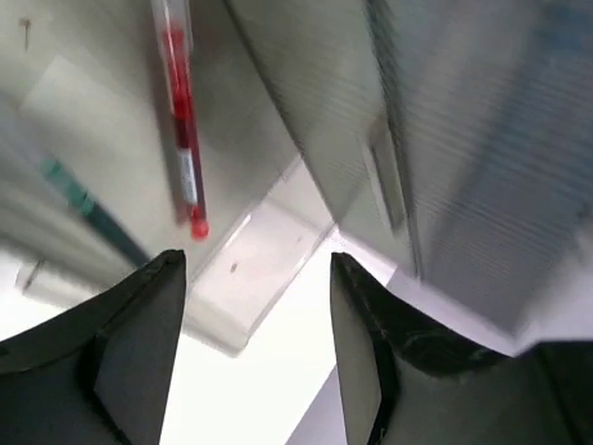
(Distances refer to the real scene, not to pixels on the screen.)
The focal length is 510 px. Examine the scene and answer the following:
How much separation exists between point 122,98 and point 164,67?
0.02 meters

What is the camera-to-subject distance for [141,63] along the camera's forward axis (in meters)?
0.19

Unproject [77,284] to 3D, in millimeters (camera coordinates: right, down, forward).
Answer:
(-98, 28, 222)

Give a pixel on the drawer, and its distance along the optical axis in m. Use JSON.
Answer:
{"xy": [259, 266], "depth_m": 0.353}

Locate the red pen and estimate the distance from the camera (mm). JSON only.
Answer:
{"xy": [182, 112], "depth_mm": 205}

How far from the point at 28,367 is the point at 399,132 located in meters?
0.11

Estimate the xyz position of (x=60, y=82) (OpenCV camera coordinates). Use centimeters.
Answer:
(-8.1, -4.8, 16.7)

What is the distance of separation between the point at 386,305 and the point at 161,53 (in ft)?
0.47

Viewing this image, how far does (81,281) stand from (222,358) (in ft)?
0.59

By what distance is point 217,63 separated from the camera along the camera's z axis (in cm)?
22.0

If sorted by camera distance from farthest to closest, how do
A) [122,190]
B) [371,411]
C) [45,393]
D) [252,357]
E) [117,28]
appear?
[252,357], [122,190], [117,28], [371,411], [45,393]

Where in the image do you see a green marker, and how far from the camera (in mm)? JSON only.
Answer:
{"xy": [80, 195], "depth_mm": 195}

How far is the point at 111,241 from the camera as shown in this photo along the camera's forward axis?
0.22 m

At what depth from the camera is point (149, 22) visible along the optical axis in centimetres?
18.2

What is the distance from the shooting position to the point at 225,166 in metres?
0.26

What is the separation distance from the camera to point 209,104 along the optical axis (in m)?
0.23

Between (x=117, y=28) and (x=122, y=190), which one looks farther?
(x=122, y=190)

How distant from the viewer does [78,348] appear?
0.248ft

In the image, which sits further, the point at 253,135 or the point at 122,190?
the point at 253,135

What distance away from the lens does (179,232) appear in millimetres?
262
